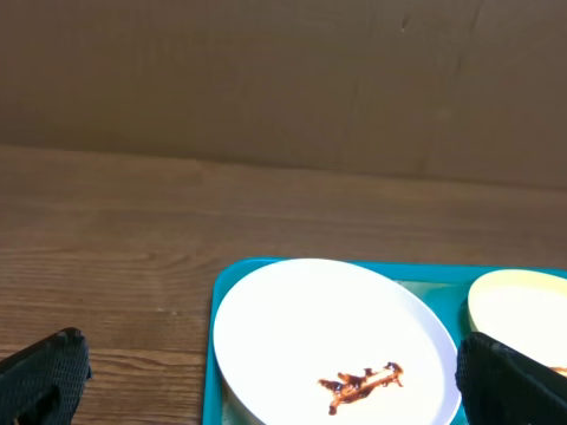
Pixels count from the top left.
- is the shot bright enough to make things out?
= Yes, well lit
- Can you tell me whether the cardboard wall at 272,82 or point 336,371 is closer to the camera?
= point 336,371
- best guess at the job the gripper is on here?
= Probably handling or cleaning dirty dishes
- How much distance lies between point 336,143 and the white plate at 331,325, point to point? Measure in metres. Leave out the unit.
= 0.36
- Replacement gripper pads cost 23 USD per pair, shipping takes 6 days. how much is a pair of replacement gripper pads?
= A pair costs 23 USD.
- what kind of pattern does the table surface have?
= Brown wood grain
- Would you say the white plate at 331,325 lies more than 0.6 m from where the camera is? Answer yes or no.
= No
